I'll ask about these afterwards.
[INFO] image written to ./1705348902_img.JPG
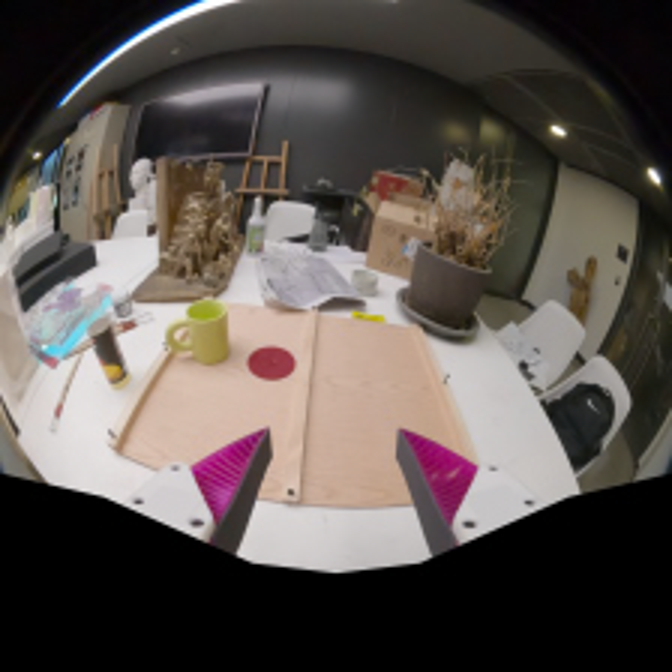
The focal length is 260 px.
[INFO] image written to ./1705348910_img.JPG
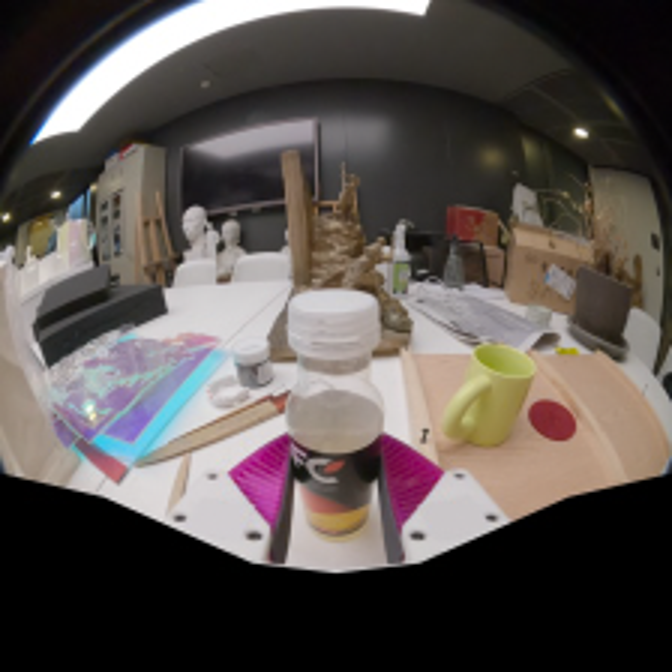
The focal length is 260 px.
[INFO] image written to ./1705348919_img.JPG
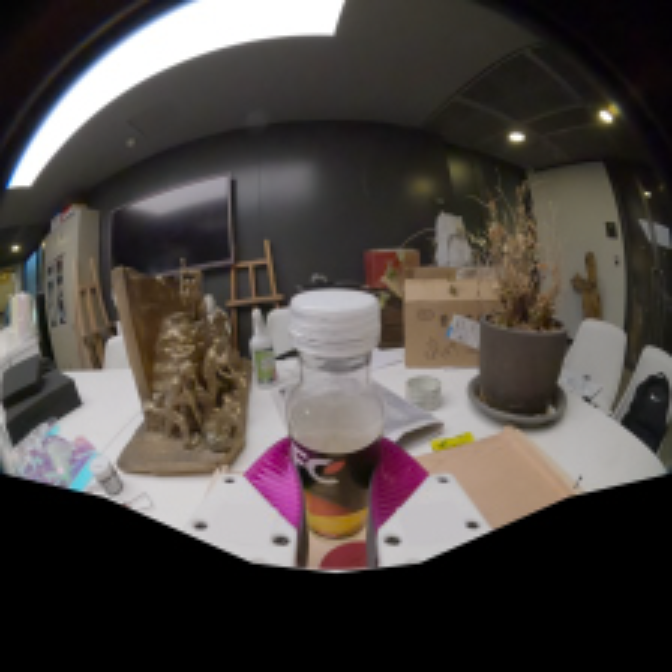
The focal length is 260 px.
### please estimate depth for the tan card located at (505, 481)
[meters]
~0.298 meters

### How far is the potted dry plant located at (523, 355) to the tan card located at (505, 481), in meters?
~0.237 meters

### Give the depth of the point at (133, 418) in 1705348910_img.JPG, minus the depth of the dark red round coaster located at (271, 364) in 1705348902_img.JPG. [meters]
-0.247 meters

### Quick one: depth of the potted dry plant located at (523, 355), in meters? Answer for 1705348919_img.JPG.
~0.405 meters

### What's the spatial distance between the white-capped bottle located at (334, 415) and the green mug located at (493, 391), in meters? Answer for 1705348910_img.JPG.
~0.196 meters

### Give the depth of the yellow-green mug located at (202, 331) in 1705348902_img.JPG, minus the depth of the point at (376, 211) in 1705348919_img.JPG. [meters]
-1.929 meters

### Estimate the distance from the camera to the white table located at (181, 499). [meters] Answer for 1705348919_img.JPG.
~0.304 meters

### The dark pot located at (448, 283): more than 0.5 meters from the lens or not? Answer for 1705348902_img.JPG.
Yes

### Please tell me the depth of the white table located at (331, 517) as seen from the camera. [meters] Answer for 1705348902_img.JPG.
~0.268 meters

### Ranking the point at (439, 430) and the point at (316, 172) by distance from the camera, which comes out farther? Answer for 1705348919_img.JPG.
The point at (316, 172)

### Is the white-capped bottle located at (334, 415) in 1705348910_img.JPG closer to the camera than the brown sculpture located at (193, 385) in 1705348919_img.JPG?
Yes

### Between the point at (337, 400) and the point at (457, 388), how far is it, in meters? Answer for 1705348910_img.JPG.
~0.319 meters

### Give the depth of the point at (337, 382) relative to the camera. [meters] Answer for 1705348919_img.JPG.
~0.099 meters

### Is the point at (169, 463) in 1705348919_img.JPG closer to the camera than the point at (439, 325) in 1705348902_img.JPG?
Yes

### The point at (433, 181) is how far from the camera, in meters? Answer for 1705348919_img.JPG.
~2.357 meters

